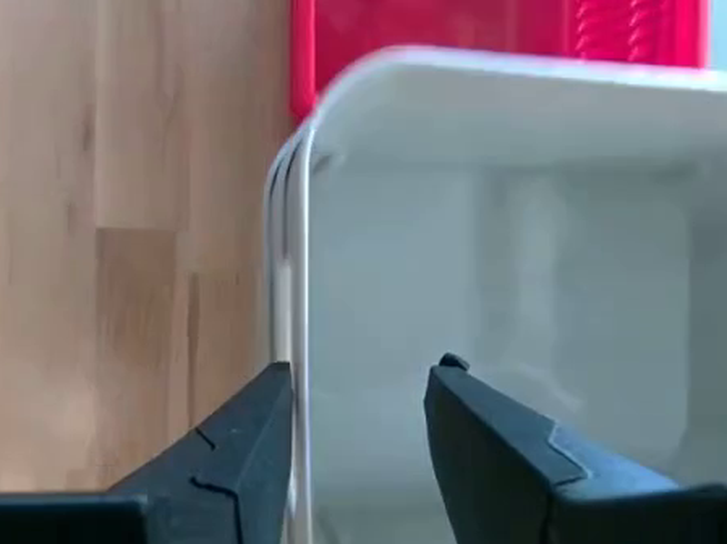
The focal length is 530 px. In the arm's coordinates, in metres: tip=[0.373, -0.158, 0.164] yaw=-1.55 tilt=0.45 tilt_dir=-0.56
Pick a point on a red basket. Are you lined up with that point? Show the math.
Red basket: pixel (629, 31)
Going straight down, the gripper lands at: (245, 331)
Error right in the image ~ 0.202 m
Error up in the image ~ 0.165 m
Image right, in the arm's axes = (cos(yaw), sin(yaw)) = (cos(-1.55), sin(-1.55)) = (0.021, -1.000)
Image up, in the arm's axes = (-sin(yaw), cos(yaw)) = (1.000, 0.021)
Move = error right * image right + error up * image up = 0.202 * (0.021, -1.000) + 0.165 * (1.000, 0.021) = (0.169, -0.199) m
Goal = tip + move = (0.373, -0.158) + (0.169, -0.199) = (0.542, -0.357) m
Distance to move = sqrt(0.169**2 + (-0.199)**2) = 0.261 m
Lined up (within 0.02 m)? 0.261 >= 0.02, so no
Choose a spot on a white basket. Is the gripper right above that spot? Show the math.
White basket: pixel (546, 216)
Going straight down, the gripper lands at: (245, 331)
Error right in the image ~ 0.157 m
Error up in the image ~ 0.063 m
Image right, in the arm's axes = (cos(yaw), sin(yaw)) = (cos(-1.55), sin(-1.55)) = (0.021, -1.000)
Image up, in the arm's axes = (-sin(yaw), cos(yaw)) = (1.000, 0.021)
Move = error right * image right + error up * image up = 0.157 * (0.021, -1.000) + 0.063 * (1.000, 0.021) = (0.066, -0.156) m
Goal = tip + move = (0.373, -0.158) + (0.066, -0.156) = (0.439, -0.314) m
Distance to move = sqrt(0.066**2 + (-0.156)**2) = 0.169 m
Lined up (within 0.02 m)? 0.169 >= 0.02, so no
